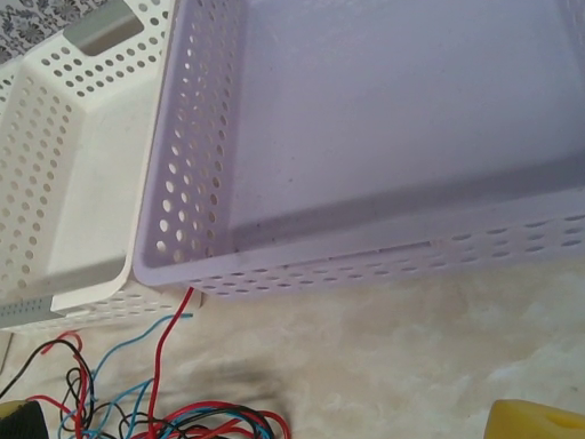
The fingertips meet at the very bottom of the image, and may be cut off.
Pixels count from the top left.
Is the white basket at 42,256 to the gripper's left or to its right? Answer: left
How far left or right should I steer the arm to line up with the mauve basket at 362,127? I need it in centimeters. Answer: 7 cm to the right
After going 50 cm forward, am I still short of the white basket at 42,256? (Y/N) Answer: N
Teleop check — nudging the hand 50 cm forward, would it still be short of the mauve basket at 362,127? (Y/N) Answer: N
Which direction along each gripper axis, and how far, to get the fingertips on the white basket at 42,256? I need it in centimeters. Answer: 21 cm to the left / 12 cm down / 32 cm forward
